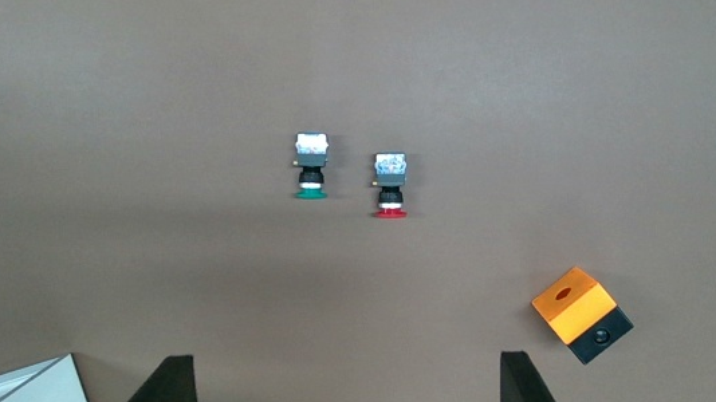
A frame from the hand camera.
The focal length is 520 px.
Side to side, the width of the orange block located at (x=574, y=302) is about 7cm.
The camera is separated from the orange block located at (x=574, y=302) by 57cm.
